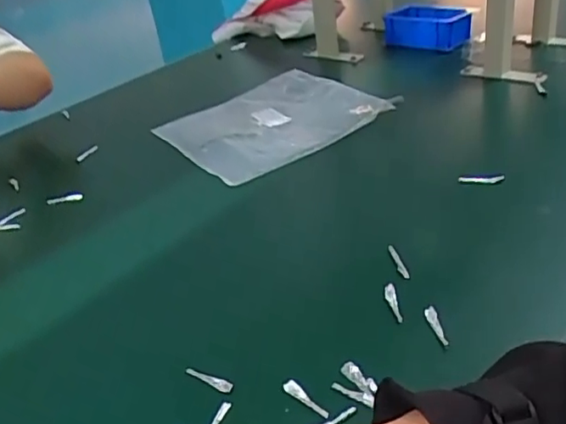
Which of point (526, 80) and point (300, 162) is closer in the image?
point (300, 162)

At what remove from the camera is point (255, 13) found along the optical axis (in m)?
1.320

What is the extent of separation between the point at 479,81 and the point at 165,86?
730 mm

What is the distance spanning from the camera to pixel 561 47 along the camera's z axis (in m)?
0.922

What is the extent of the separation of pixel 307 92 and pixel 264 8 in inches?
17.05

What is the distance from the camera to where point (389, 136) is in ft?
2.702

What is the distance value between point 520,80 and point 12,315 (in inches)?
28.79

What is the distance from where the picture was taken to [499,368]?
0.350 metres

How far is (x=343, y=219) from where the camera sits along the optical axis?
0.897m

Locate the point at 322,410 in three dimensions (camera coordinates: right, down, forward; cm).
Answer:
(2.9, 14.4, 41.9)

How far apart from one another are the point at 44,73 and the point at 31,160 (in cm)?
14.0

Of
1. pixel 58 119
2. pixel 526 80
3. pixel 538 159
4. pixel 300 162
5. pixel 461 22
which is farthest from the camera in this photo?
pixel 538 159

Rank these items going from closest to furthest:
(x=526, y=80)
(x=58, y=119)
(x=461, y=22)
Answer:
1. (x=526, y=80)
2. (x=461, y=22)
3. (x=58, y=119)

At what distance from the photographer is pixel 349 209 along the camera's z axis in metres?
0.875

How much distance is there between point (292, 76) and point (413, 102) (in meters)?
0.213

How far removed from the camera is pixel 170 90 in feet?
4.350

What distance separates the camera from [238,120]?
889 mm

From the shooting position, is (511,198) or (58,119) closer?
(58,119)

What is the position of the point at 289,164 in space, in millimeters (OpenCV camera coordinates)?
(9, -63, 759)

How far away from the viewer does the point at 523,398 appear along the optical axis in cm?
30.1

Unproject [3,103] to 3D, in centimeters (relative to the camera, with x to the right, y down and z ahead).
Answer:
(-44.6, -17.4, 92.4)

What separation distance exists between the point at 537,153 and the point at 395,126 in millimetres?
453
